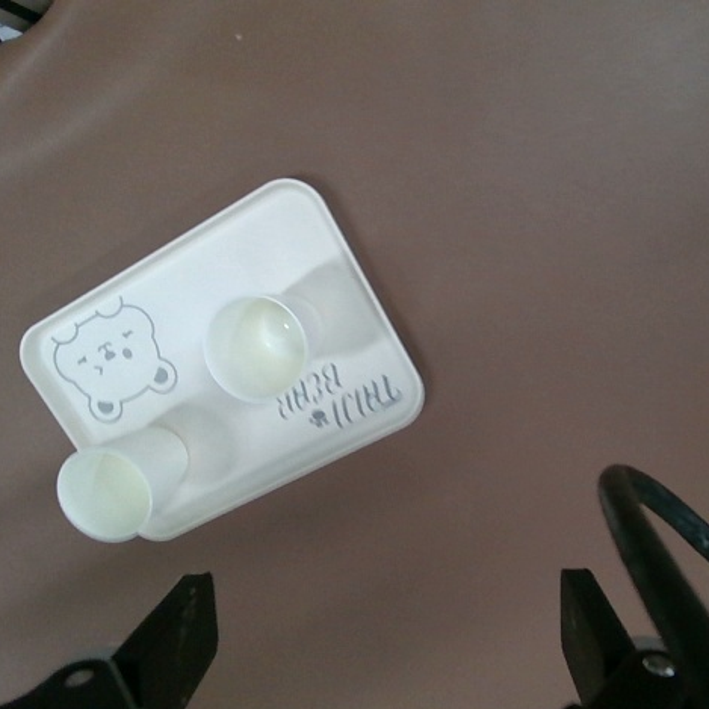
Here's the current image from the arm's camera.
Seen from the camera, the white cup at pixel (111, 484) lies at a depth of 0.44 metres.
The sideways correction needed to align the end effector with the white cup at pixel (111, 484) is 0.23 metres left.
